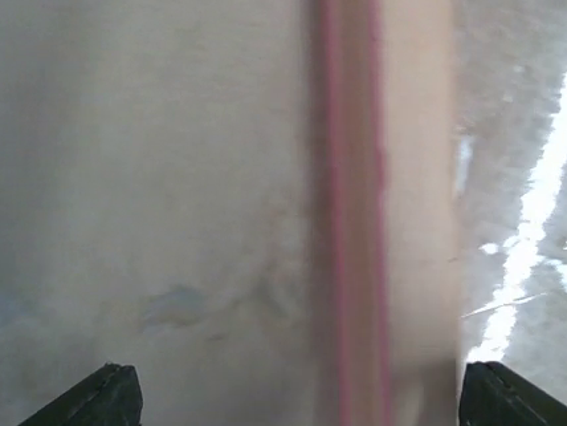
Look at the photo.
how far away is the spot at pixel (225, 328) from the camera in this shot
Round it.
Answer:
0.11m
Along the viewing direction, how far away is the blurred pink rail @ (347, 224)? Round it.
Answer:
0.11m
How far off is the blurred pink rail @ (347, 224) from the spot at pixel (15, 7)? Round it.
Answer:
0.08m
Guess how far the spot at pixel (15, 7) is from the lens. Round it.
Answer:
0.11m
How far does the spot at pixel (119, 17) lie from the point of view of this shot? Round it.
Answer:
0.11m
